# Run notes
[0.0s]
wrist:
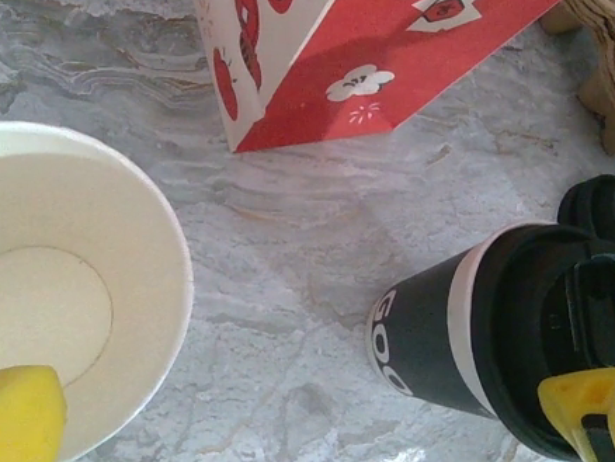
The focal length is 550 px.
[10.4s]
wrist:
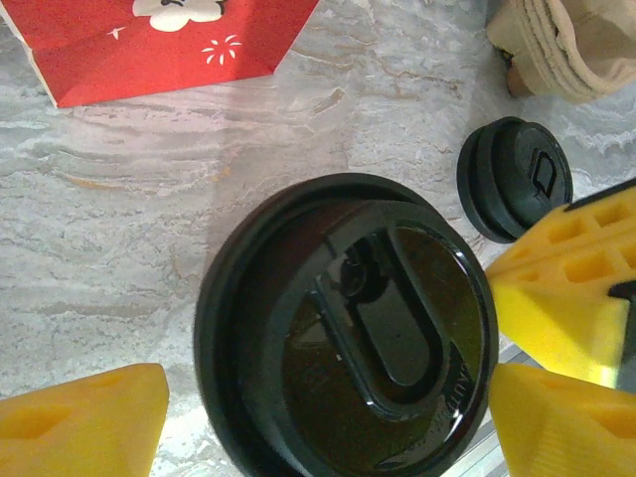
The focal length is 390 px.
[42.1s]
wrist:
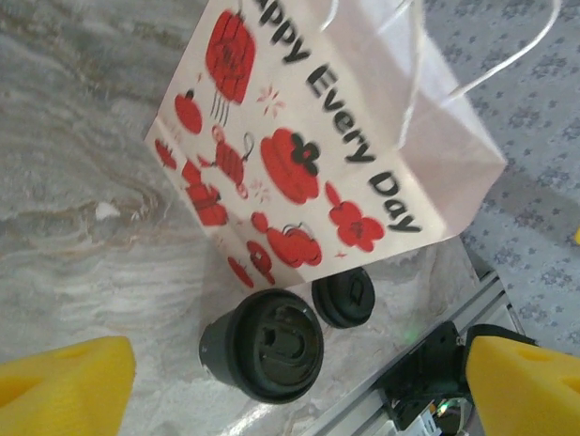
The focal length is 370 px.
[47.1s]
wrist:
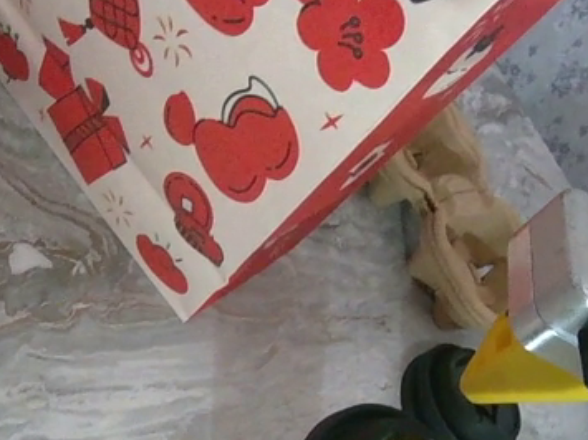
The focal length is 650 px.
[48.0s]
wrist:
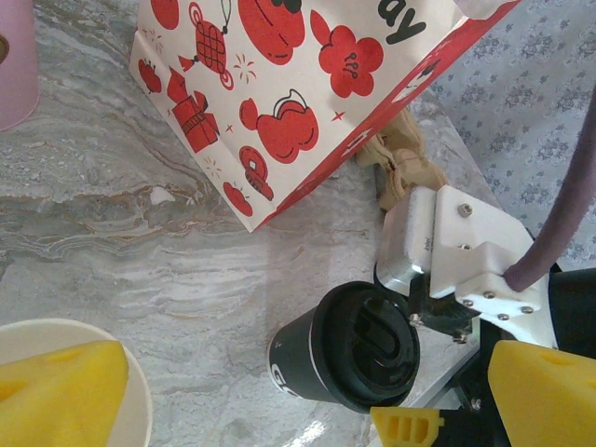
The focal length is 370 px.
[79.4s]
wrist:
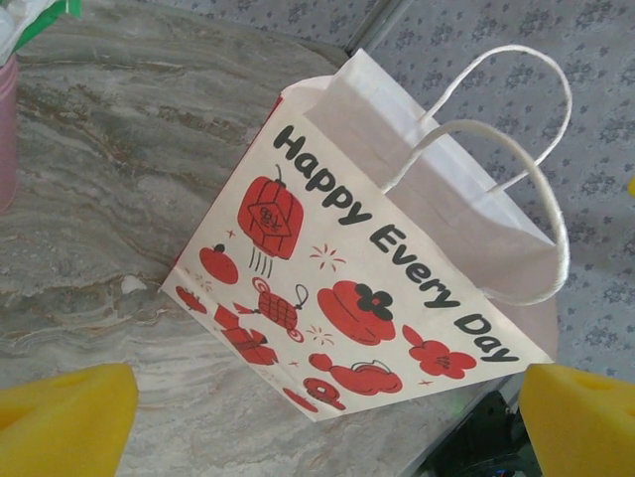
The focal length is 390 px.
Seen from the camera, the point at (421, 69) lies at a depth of 82.5 centimeters.
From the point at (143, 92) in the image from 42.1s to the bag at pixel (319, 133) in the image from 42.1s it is 28.3 centimeters.
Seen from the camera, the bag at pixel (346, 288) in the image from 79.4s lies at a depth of 25.1 centimeters.
